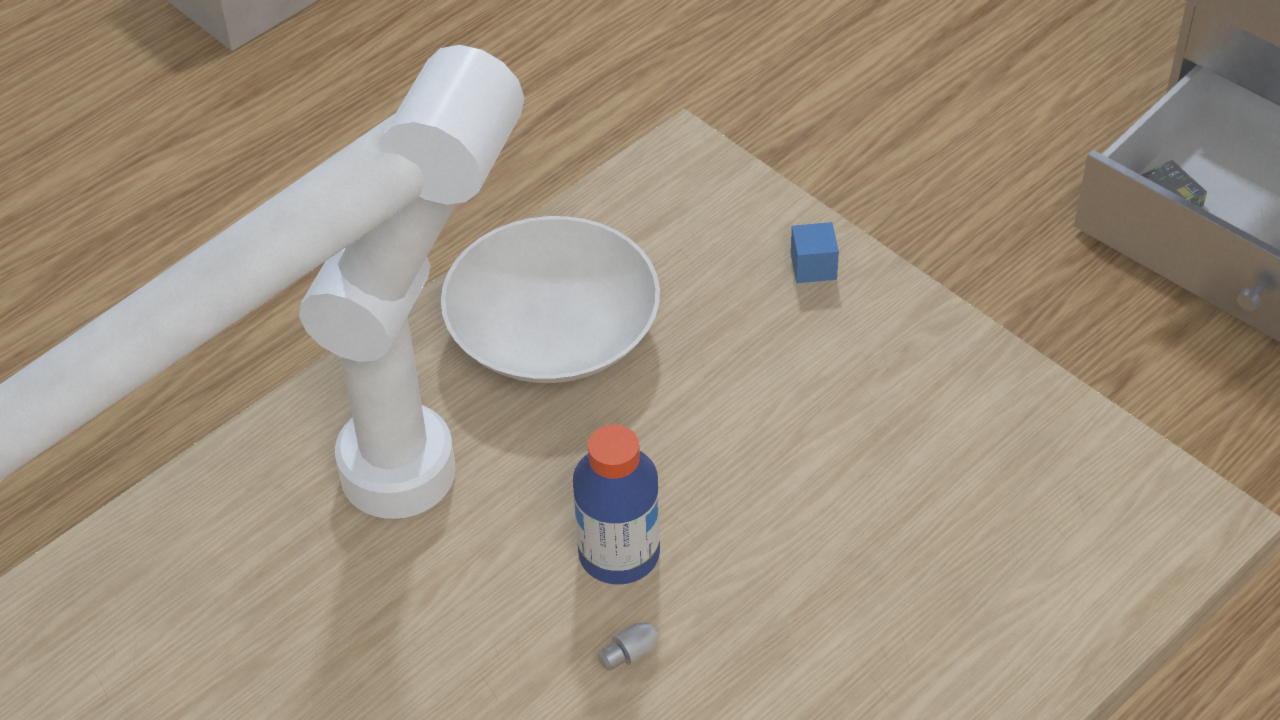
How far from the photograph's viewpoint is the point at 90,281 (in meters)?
2.687

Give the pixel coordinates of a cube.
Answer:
[814, 252]

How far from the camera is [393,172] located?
43.14 inches

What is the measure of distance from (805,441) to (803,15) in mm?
1691

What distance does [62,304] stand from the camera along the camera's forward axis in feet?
8.737

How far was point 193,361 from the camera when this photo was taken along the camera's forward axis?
2597 millimetres

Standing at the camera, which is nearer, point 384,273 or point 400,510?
point 384,273

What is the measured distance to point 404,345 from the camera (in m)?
1.262

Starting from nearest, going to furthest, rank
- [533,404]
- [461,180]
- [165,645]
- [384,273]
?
[461,180]
[384,273]
[165,645]
[533,404]

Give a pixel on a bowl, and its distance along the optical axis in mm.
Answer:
(550, 298), 1465 mm

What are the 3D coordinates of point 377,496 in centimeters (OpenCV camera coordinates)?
(-16.3, 8.5, 133.1)

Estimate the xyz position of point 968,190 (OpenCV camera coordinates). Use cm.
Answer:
(42.3, -21.8, 275.5)

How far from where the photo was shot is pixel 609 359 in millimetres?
1386

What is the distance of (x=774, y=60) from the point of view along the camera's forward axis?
292.5 cm

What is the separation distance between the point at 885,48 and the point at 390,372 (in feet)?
5.879

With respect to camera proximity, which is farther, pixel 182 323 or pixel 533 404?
pixel 533 404

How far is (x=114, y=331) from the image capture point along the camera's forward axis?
3.710ft

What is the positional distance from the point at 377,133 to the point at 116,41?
2000 mm

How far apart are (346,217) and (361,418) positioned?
226 mm
